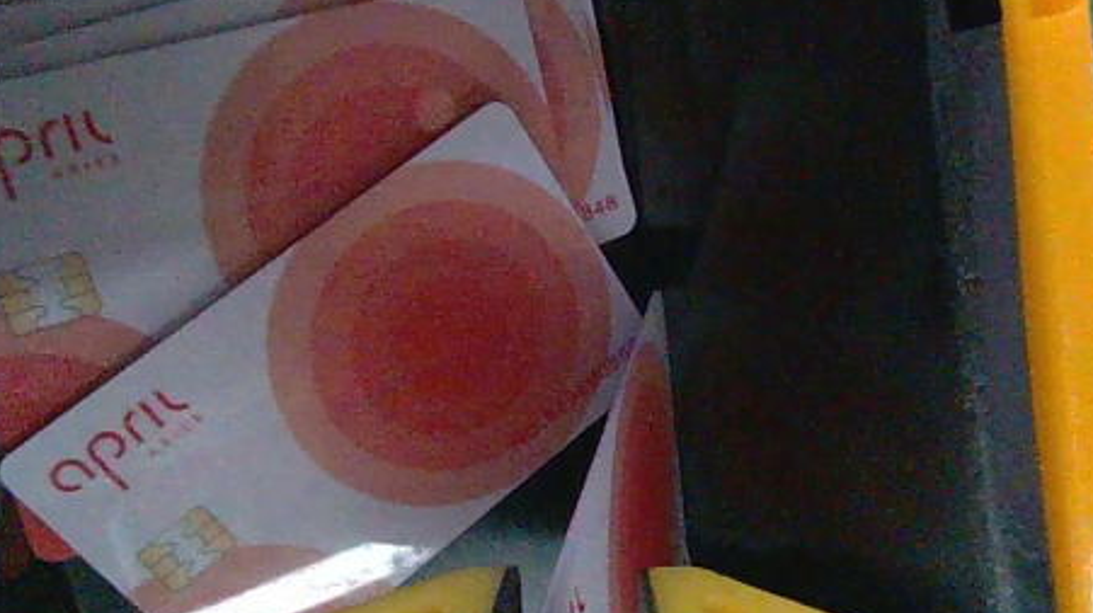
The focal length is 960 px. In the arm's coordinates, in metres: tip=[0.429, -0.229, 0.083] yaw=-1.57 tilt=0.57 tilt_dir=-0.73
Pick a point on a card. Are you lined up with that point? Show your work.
Card: pixel (289, 456)
Where the gripper would land: (440, 416)
Offset right in the picture ~ -0.022 m
Offset up in the picture ~ -0.004 m
Picture right, in the arm's axes = (cos(yaw), sin(yaw)) = (cos(-1.57), sin(-1.57)) = (0.001, -1.000)
Picture up, in the arm's axes = (-sin(yaw), cos(yaw)) = (1.000, 0.001)
Move = offset right * picture right + offset up * picture up = -0.022 * (0.001, -1.000) + (-0.004) * (1.000, 0.001) = (-0.004, 0.022) m
New position = tip + move = (0.429, -0.229) + (-0.004, 0.022) = (0.425, -0.207) m
Length of the move = sqrt((-0.004)**2 + 0.022**2) = 0.022 m
Lined up (within 0.02 m)? 0.022 >= 0.02, so no
